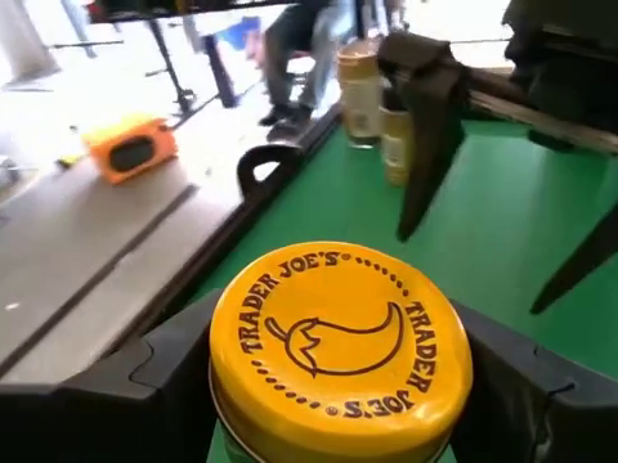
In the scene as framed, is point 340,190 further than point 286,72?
No

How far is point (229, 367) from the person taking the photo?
6.9 centimetres

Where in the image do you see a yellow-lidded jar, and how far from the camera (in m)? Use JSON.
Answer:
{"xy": [340, 346], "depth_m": 0.074}

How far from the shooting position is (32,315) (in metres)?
1.560

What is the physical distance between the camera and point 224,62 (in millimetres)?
2760

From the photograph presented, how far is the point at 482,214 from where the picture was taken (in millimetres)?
389

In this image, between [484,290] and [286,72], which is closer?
[484,290]

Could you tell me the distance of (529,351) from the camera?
0.239 feet

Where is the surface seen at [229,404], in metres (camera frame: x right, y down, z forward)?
(-0.014, 0.029, 0.070)

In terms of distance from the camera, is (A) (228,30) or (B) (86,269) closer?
(B) (86,269)

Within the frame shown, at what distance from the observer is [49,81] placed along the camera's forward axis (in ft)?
12.090

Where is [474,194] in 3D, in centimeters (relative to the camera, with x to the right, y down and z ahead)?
(16.0, -3.6, 41.1)

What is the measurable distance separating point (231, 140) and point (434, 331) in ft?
8.058

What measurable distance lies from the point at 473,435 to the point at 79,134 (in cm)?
325.8

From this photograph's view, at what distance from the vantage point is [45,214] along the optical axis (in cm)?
213.3

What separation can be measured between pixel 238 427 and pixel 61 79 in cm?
445.3

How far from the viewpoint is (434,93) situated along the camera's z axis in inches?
7.94

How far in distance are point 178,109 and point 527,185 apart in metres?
2.766
